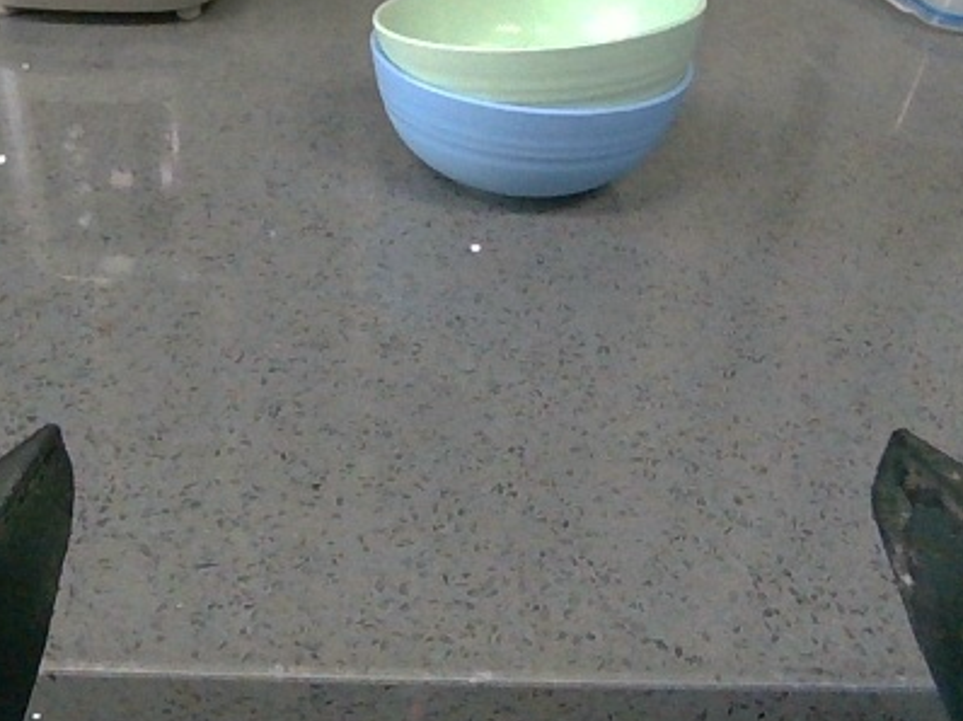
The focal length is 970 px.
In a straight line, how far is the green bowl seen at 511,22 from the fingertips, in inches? 14.9 in
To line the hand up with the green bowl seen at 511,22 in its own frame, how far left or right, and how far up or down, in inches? right 2.2 in and down 2.4 in
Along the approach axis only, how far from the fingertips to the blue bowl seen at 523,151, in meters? 0.260 m
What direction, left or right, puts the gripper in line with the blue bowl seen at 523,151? right
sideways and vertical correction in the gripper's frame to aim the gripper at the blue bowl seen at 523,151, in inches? right 1.9 in and down 3.0 in
